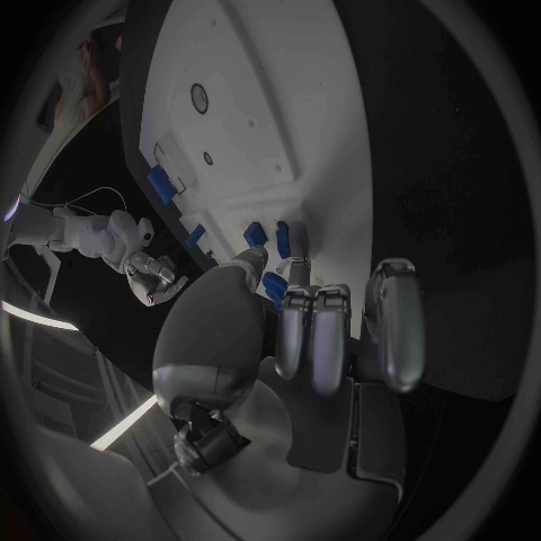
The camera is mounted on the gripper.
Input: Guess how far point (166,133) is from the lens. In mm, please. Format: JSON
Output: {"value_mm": 134}
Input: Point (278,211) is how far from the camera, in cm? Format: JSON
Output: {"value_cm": 12.9}
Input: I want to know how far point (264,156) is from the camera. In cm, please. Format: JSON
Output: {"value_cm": 9.7}
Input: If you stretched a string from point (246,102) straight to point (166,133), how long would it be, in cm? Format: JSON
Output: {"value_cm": 14.4}
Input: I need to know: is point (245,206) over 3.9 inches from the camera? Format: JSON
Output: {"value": true}
